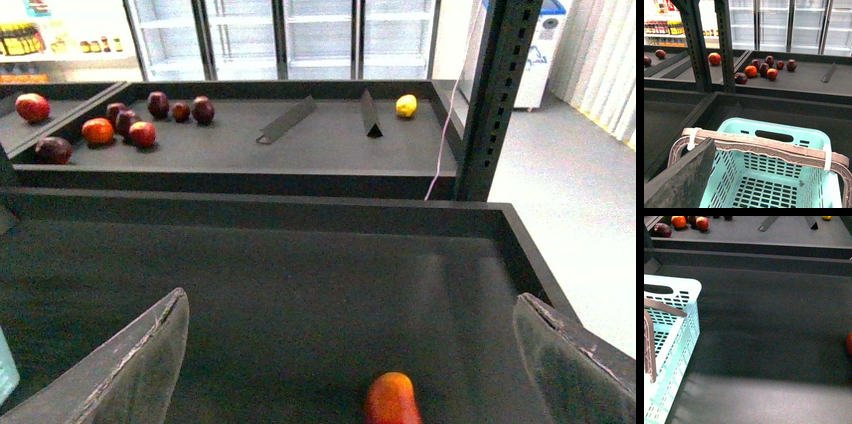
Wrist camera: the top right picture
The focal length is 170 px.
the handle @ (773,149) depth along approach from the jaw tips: 0.108 meters
